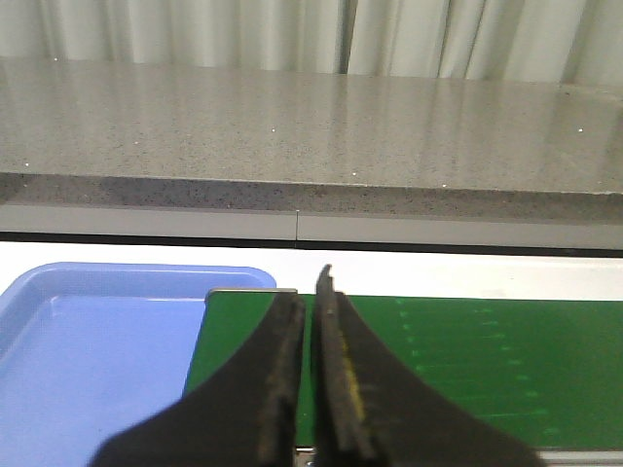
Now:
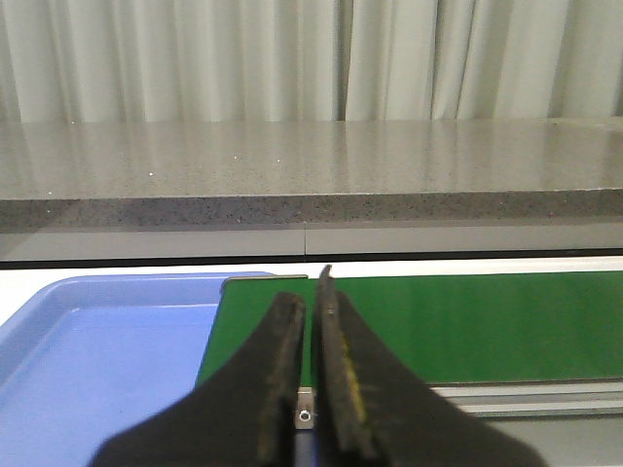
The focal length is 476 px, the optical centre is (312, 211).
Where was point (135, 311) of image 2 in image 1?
[118, 304]
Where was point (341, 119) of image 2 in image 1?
[343, 71]
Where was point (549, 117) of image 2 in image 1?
[562, 82]
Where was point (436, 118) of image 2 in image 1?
[444, 76]
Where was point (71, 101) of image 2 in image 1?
[53, 36]
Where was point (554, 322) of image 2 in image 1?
[548, 367]
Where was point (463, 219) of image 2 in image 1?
[463, 215]
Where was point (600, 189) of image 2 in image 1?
[608, 193]
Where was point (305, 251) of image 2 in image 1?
[296, 237]
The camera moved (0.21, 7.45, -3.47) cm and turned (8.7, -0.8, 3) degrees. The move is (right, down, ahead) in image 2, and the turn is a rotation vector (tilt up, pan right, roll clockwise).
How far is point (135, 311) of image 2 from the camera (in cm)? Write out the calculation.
Same point in image 1: (118, 304)
Lens distortion: small
With the camera's turn undone = (118, 304) rotated by (-8.7, 0.8, -3) degrees = (125, 392)
Shift in y = 392 − 311 = 81 px
Pixels from centre = 392 − 211 = 181 px
Depth = (focal length × move down − pixels from centre × move ahead) / shift = (476 × 7.45 − 181 × (-3.47)) / 81 = (3546.2 − (-628.07)) / 81 = 4174.27 / 81 = 51.5 cm
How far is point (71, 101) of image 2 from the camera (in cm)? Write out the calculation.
Same point in image 1: (53, 36)
Lens distortion: small
With the camera's turn undone = (53, 36) rotated by (-8.7, 0.8, -3) degrees = (65, 128)
Shift in y = 128 − 101 = 27 px
Pixels from centre = 128 − 211 = -83 px
Depth = (focal length × move down − pixels from centre × move ahead) / shift = (476 × 7.45 − (-83) × (-3.47)) / 27 = (3546.2 − 288.01) / 27 = 3258.19 / 27 = 120.7 cm
